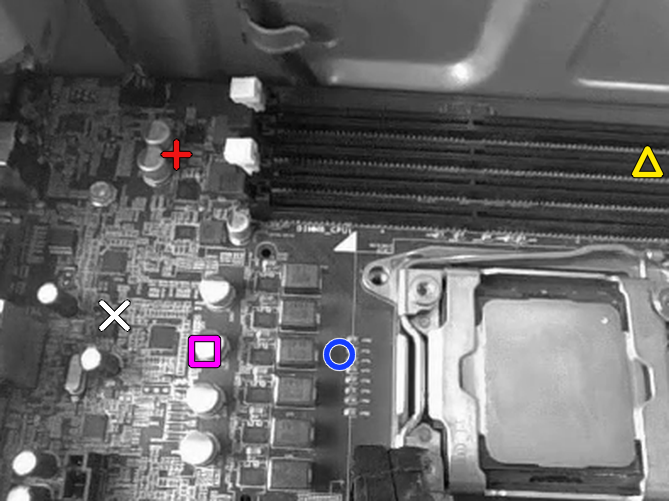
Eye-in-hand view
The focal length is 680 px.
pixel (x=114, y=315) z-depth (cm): 19
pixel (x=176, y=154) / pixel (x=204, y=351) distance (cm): 6
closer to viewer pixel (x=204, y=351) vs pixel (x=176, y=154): pixel (x=204, y=351)
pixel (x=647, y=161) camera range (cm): 20
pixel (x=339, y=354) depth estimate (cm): 19
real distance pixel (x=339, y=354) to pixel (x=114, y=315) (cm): 6
